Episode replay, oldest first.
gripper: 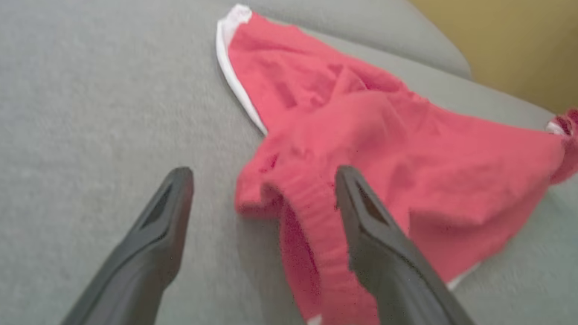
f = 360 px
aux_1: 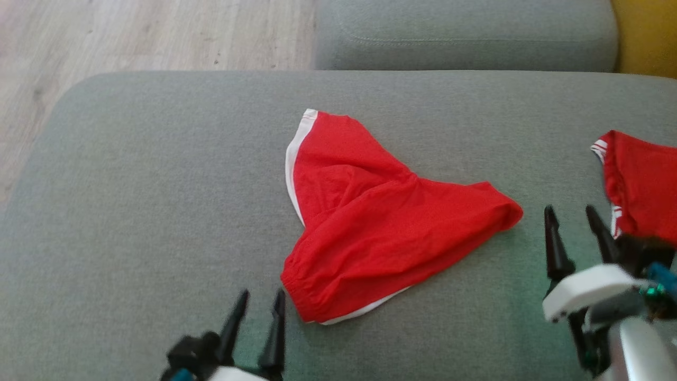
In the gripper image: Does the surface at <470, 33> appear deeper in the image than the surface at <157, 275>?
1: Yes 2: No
1
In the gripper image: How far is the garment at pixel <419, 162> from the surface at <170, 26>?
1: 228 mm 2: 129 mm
1
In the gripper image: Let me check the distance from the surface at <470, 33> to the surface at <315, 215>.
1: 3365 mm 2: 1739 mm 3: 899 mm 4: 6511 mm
3
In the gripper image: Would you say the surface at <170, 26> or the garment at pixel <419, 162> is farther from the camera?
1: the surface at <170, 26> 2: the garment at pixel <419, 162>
1
